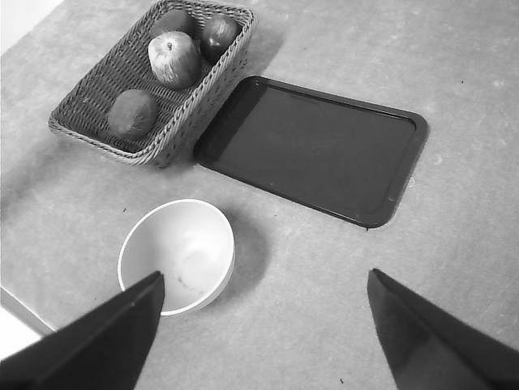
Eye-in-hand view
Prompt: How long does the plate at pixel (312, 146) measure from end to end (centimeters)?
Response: Looks like 27 centimetres.

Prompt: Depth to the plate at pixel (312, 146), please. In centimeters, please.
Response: I'd estimate 46 centimetres.

